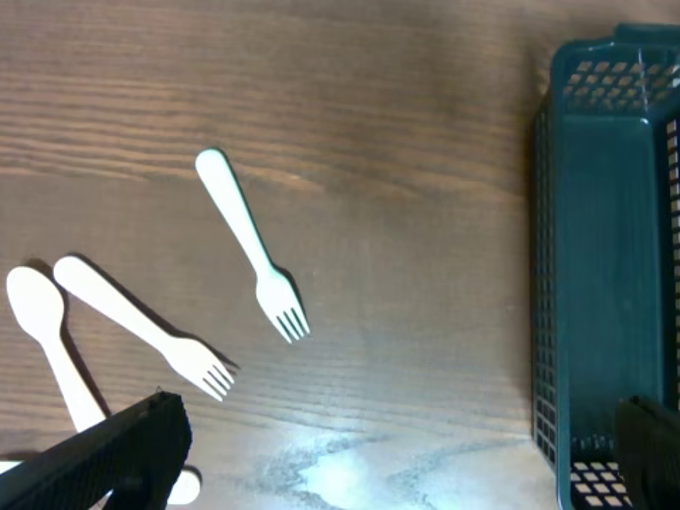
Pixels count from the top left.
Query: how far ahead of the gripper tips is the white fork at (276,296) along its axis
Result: Roughly 0.223 m ahead of the tips.
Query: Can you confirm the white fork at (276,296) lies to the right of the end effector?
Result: No.
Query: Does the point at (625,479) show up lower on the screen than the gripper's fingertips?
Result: Yes.
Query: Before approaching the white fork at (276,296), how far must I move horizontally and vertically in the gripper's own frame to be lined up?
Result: It's 0.088 m left and 0.106 m down in the gripper's frame.
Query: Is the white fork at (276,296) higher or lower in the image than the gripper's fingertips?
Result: In the image, the white fork at (276,296) appears higher than the gripper's fingertips.
